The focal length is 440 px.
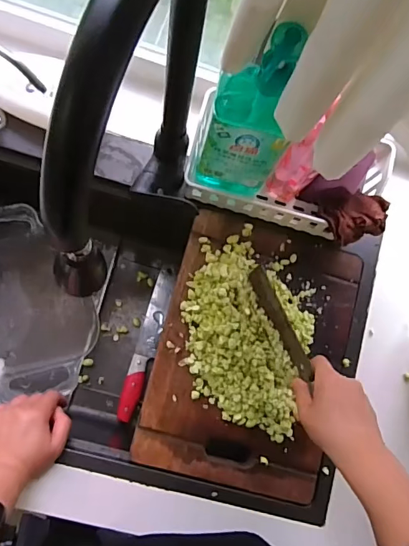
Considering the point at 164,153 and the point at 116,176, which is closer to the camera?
the point at 164,153

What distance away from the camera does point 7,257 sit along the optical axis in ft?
2.598

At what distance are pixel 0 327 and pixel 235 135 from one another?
53.1 cm

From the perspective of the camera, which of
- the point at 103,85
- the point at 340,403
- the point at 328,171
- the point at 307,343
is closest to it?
the point at 103,85

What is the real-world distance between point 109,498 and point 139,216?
53.8 cm

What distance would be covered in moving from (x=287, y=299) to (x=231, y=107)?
10.84 inches

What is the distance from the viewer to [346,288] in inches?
25.68

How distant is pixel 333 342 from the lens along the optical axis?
0.635m

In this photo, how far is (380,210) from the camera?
601 millimetres

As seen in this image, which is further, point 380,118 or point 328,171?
point 328,171

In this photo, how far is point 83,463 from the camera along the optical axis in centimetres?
55.0

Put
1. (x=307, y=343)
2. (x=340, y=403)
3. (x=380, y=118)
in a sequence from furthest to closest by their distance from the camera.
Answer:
(x=307, y=343) → (x=340, y=403) → (x=380, y=118)

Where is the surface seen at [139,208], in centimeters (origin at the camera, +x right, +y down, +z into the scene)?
(-13.0, -12.8, 89.3)

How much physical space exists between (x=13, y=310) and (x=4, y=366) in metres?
0.100

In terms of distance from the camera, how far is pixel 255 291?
0.557 m

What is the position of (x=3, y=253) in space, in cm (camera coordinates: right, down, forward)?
(-36.1, -3.3, 79.0)

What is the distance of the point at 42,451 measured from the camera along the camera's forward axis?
528 millimetres

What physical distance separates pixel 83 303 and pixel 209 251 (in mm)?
286

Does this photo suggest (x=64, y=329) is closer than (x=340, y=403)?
No

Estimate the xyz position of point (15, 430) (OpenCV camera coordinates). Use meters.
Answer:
(-0.235, 0.197, 0.529)

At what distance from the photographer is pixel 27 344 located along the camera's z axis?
2.484 feet

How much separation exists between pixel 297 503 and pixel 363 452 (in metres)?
0.215

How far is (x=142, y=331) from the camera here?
793 mm
